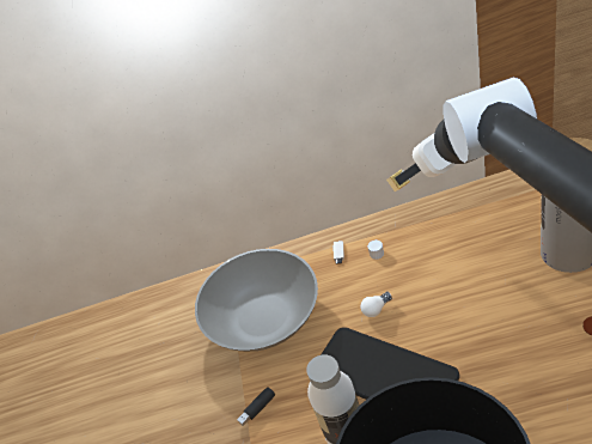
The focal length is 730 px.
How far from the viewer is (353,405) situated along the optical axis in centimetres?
71.1

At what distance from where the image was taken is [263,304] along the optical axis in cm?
91.5

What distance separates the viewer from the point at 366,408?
0.690m

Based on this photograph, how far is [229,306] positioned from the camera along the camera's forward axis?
0.920m

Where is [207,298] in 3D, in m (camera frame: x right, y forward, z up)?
(-0.111, 0.909, -0.096)

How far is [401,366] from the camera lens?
805mm

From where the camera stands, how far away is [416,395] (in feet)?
2.318

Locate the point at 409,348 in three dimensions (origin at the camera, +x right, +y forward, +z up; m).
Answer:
(0.127, 0.829, -0.143)

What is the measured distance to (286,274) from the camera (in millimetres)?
924

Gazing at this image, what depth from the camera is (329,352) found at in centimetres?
83.9

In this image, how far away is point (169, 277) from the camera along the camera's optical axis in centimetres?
136.2

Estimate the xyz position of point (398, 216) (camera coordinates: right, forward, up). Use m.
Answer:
(0.134, 0.974, 0.007)
